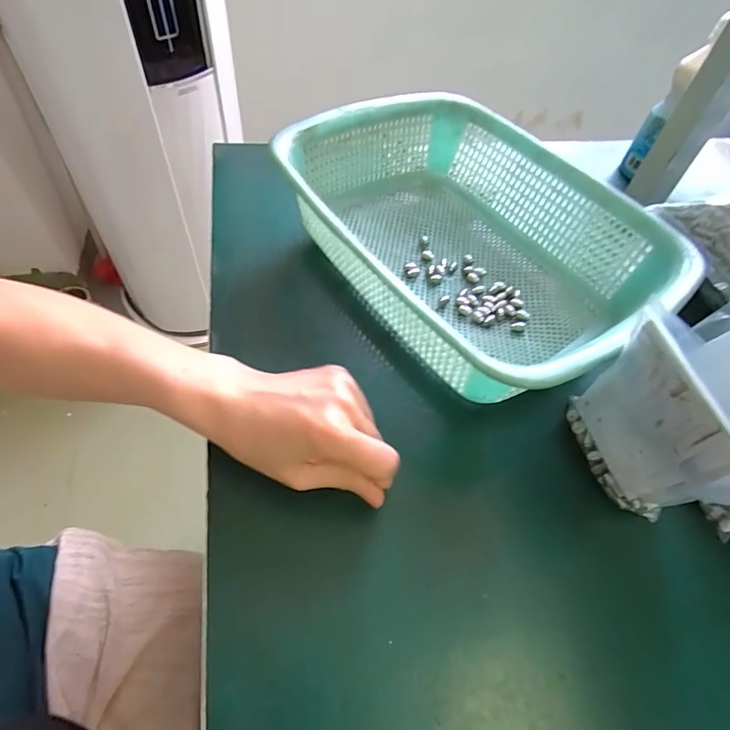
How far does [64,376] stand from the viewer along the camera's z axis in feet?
0.87

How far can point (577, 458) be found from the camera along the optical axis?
30.7 cm

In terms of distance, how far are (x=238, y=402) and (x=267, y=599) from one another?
0.621ft

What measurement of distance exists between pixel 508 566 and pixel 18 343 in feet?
1.14

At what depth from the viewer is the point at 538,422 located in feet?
1.06

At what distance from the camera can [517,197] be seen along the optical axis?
419 mm

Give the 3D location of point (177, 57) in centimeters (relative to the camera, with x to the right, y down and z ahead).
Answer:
(-32.3, -52.9, 75.2)

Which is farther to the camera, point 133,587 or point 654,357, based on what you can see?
point 133,587

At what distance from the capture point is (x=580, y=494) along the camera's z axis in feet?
0.99

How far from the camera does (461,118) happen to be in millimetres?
422

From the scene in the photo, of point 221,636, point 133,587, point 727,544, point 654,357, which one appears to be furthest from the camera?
point 133,587

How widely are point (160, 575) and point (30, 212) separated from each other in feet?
4.29

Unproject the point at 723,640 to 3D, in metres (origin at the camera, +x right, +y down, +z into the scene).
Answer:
(0.197, 0.151, 0.240)

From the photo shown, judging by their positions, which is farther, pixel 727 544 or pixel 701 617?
pixel 727 544

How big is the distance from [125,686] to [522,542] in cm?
31.3

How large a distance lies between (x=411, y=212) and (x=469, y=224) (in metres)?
0.06

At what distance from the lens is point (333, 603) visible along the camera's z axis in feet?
1.11

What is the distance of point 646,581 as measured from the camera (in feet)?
0.87

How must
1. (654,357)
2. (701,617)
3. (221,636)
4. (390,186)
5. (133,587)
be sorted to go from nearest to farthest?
(654,357)
(701,617)
(221,636)
(133,587)
(390,186)

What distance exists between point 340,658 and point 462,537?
0.12 m

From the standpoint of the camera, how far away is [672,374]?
209 millimetres

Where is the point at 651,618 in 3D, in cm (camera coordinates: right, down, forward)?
(16.7, 14.7, 25.4)

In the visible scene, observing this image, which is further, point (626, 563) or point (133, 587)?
point (133, 587)
